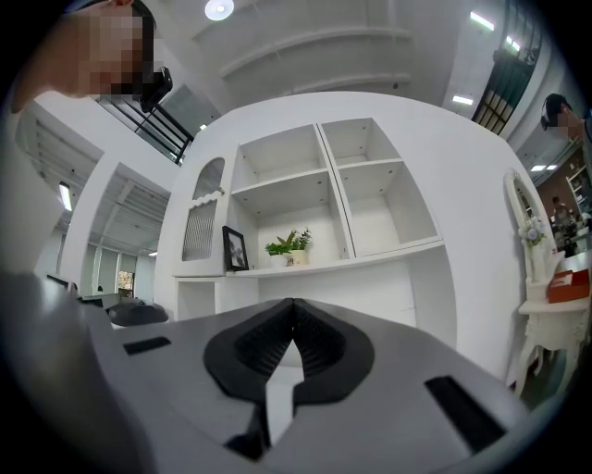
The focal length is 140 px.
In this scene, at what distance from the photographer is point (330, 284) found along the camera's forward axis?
1.925ft

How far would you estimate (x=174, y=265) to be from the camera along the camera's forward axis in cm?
47.1

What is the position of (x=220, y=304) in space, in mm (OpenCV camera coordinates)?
(-230, 221, 374)

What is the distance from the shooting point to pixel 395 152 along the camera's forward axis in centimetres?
42.5

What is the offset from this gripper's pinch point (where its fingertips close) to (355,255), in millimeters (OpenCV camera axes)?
(169, 7, 246)

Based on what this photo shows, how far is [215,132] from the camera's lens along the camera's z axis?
1.502 metres

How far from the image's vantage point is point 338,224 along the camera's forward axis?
473mm

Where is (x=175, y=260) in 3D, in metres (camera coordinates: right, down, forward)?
(-0.505, 0.118, 0.477)

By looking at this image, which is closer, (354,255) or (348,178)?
(354,255)

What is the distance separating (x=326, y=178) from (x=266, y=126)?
1.089 m

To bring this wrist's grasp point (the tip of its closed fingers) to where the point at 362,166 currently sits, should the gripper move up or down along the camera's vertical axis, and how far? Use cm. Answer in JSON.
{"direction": "up", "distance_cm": 28.3}

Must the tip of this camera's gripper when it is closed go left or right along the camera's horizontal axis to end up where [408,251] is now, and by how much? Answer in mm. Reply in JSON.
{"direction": "right", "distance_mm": 317}

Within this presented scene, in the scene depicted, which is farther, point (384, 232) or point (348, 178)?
point (384, 232)

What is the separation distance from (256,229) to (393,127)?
45.25 inches

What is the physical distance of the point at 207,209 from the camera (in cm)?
51.7

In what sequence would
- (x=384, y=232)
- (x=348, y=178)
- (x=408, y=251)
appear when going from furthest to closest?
(x=384, y=232)
(x=348, y=178)
(x=408, y=251)

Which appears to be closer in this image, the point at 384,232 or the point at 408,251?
the point at 408,251

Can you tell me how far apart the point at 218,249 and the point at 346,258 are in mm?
414

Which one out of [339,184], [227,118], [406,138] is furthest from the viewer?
[227,118]

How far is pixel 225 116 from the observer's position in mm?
1678

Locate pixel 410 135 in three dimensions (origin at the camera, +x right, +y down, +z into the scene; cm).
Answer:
(77.7, -65.5, 66.7)

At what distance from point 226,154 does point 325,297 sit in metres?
0.835

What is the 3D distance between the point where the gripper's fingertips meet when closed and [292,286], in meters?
0.559

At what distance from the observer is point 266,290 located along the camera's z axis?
0.655 metres

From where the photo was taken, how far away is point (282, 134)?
59.5 cm

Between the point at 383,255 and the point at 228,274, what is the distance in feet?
1.513

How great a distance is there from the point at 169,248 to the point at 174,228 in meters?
0.201
